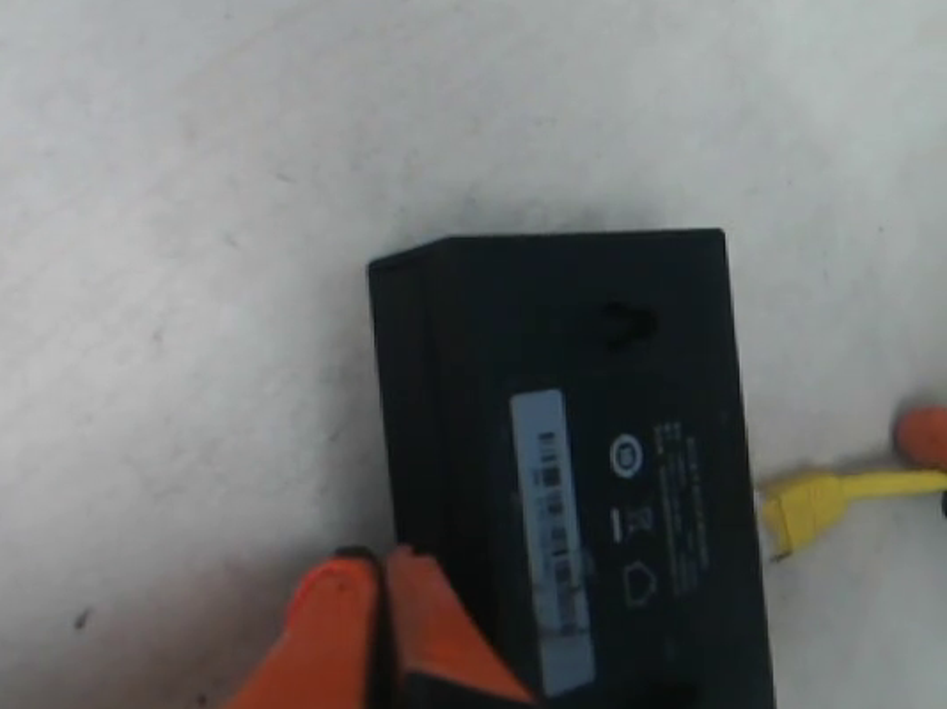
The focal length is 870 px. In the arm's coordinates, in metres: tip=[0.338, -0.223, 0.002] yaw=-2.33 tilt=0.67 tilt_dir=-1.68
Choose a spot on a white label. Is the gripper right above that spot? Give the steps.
White label: at (552, 534)
Going straight down, the gripper lands at: (341, 594)
Gap right in the picture ≈ 0.018 m
Gap up in the picture ≈ 0.012 m
Picture right, in the arm's axes = (cos(yaw), sin(yaw)) = (cos(-2.33), sin(-2.33)) = (-0.688, -0.725)
Picture up, in the arm's axes = (-sin(yaw), cos(yaw)) = (0.725, -0.688)
Move = gap right · picture right + gap up · picture up = 0.018 · (-0.688, -0.725) + 0.012 · (0.725, -0.688) = (-0.004, -0.021) m
Target = tip + move = (0.338, -0.223) + (-0.004, -0.021) = (0.334, -0.244) m
Length of the move = √((-0.004)² + (-0.021)²) = 0.021 m
Lined up (within 0.02 m)? 0.021 ≥ 0.02, so no
